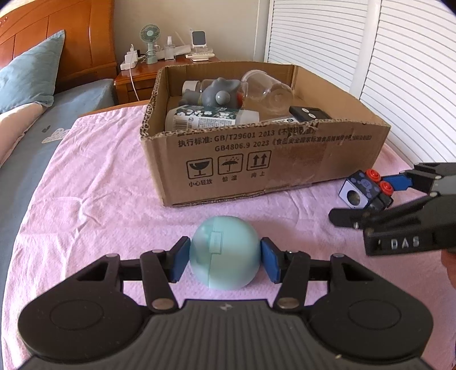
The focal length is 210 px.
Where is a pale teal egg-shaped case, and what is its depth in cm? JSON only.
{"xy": [225, 251], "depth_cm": 12.9}
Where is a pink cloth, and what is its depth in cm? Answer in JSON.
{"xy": [93, 182], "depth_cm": 21.1}
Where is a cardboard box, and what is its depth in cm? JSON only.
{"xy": [257, 159], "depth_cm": 17.0}
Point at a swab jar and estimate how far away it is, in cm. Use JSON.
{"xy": [211, 119], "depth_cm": 17.3}
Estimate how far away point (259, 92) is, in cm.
26.4
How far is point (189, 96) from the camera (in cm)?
23.1
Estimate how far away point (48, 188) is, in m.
0.202
